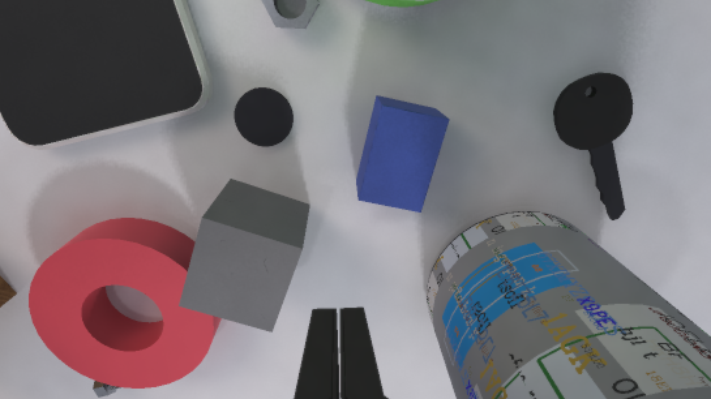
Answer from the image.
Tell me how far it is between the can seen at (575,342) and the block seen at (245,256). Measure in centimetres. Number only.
9.6
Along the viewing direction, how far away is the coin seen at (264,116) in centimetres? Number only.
15.7
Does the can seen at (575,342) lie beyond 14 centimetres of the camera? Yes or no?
no
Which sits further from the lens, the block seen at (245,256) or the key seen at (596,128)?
key
